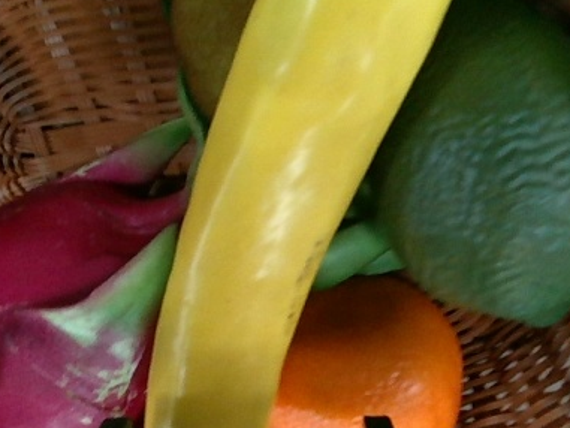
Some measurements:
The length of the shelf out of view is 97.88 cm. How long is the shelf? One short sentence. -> The shelf is 97.88 cm long.
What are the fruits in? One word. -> Basket
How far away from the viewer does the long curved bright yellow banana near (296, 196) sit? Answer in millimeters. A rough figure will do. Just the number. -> 133
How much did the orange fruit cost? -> The photo doesn't show what the orange fruit cost.
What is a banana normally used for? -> Eating as food
